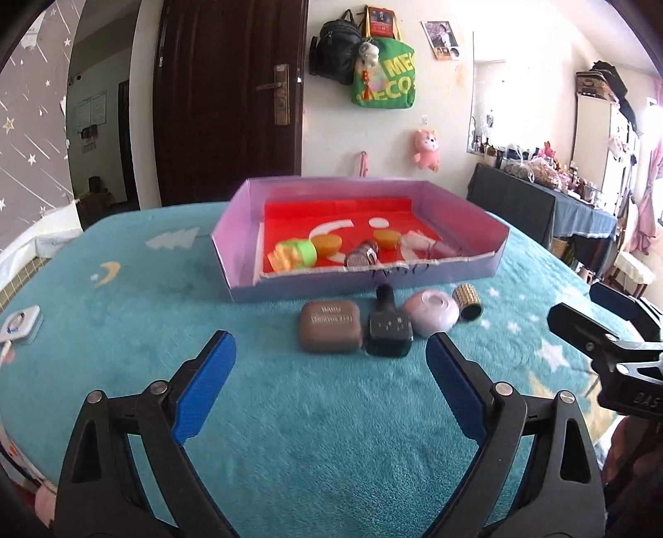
Relative to the camera, the brown case seen at 332,326 sits at a depth of 18.2 centimetres.
The teal blanket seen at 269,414 appears at a camera distance of 13.4 centimetres.
Measured in 3D, the distance from the pink round case seen at 431,313 to the black bottle seen at 390,327 is 3.8 centimetres.
The z-distance from the camera to the gold roller is 20.0 centimetres.
For the brown case seen at 332,326, the width is 4.6 centimetres.
